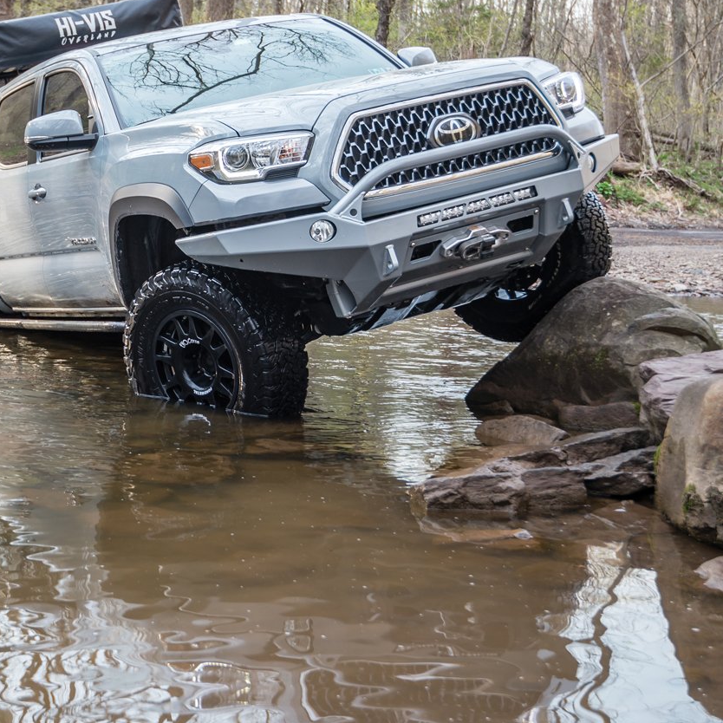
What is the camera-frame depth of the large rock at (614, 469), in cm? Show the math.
Edges: (581, 479), (654, 465)
Real size across the view ≈ 28.3 cm
Apparent size = sqrt((654 - 581)^2 + (479 - 465)^2) = 74 px
Focal length ≈ 1240 px
Depth = focal length * real size / apparent size = 1240 * 28.3 / 74 = 474.2 cm
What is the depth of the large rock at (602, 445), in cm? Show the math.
Edges: (562, 452), (651, 437)
Real size across the view ≈ 37.4 cm
Apparent size = sqrt((651 - 562)^2 + (452 - 437)^2) = 90 px
Depth = focal length * real size / apparent size = 1240 * 37.4 / 90 = 515.3 cm
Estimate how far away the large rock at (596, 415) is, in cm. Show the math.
Edges: (556, 417), (638, 416)
Real size across the view ≈ 39.5 cm
Apparent size = sqrt((638 - 556)^2 + (417 - 416)^2) = 82 px
Depth = focal length * real size / apparent size = 1240 * 39.5 / 82 = 597.3 cm
